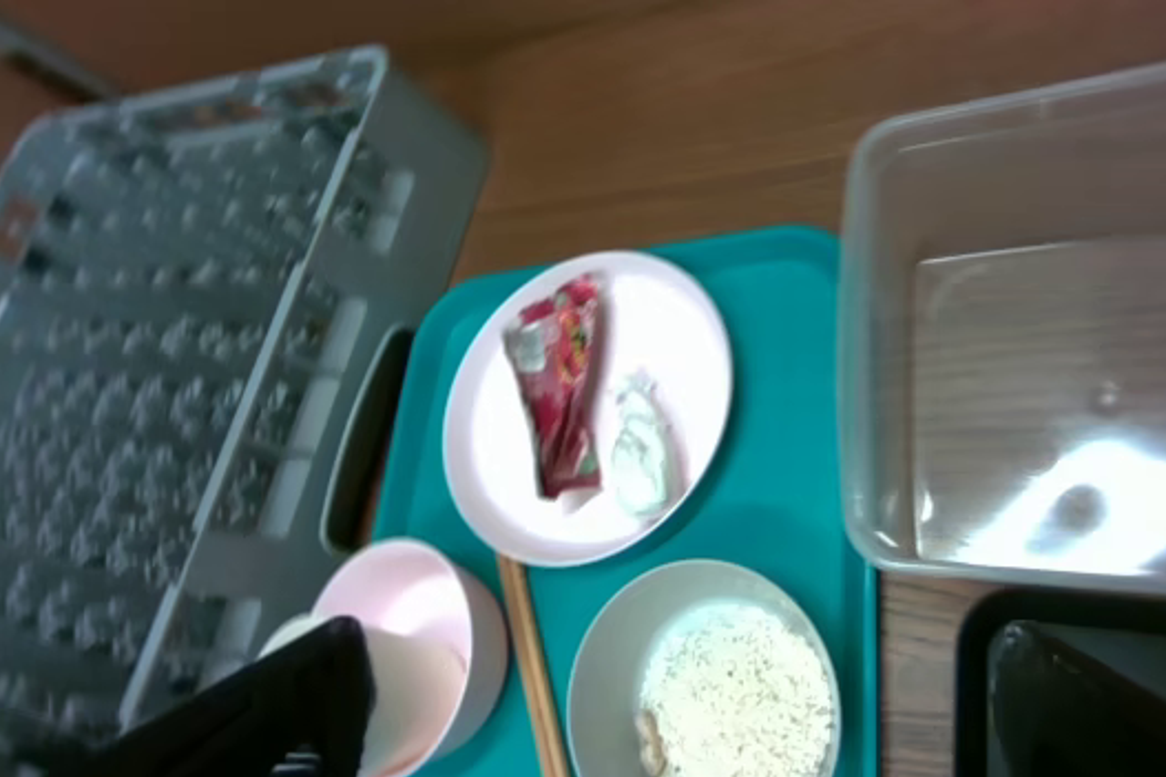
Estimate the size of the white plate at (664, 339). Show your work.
Real span ≈ 18.6 cm
Edge pixels: (494, 548), (679, 270)
Span in pixels = √((679 − 494)² + (548 − 270)²) = 334 px
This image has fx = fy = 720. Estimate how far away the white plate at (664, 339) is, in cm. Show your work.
Distance = focal length × real span / span in pixels = 720 × 18.6 / 334 = 40.1 cm
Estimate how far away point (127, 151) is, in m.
0.67
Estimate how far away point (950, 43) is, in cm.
41.5
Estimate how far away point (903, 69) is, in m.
0.42
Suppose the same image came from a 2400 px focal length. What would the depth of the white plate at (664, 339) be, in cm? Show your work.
Distance = focal length × real span / span in pixels = 2400 × 18.6 / 334 = 133.7 cm
